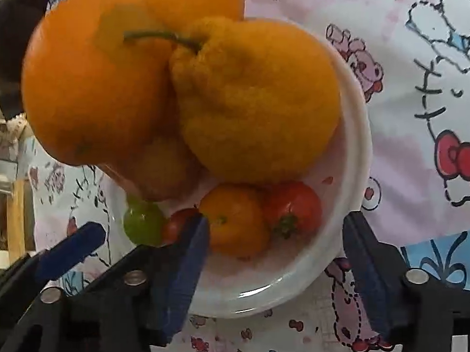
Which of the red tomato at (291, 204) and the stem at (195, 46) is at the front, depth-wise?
The stem.
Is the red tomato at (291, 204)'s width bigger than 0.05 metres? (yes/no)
No.
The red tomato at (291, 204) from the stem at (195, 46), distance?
8.4 centimetres.
